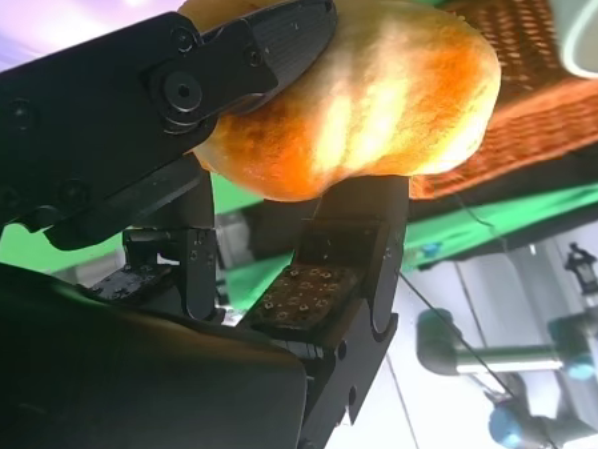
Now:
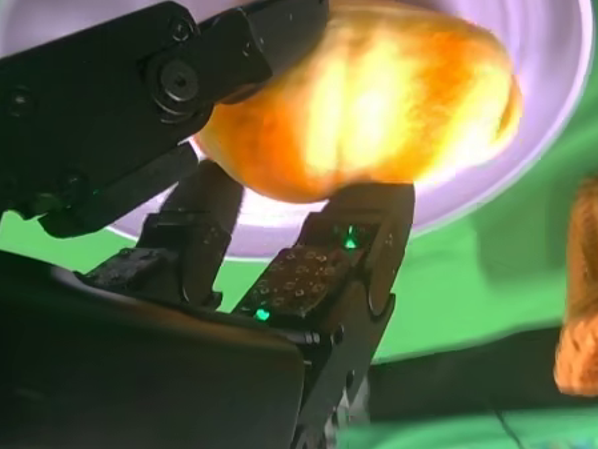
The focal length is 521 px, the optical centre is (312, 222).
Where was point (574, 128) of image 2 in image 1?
out of view
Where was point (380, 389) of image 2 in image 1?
[259, 230]
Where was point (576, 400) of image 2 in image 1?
[425, 212]
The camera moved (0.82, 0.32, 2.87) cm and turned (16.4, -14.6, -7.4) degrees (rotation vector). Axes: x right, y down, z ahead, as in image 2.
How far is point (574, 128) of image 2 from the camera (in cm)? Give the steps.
In image 1: out of view, so can't triangulate
Depth ≈ 23.7 cm
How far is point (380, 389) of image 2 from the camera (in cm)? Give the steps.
In image 1: (259, 230)
Lens distortion: small
Corrected for the turn = (259, 230) rotated by (-16.4, 14.6, 7.4) degrees = (383, 387)
Disparity in x = 383 - 380 = 3 px, too small to triangulate
Depth ≈ 81.4 cm
